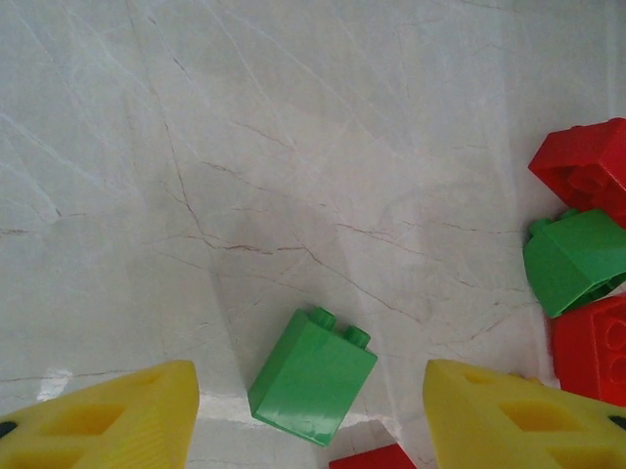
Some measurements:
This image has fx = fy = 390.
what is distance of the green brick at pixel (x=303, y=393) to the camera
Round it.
Around 13cm

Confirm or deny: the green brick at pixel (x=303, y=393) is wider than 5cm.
No

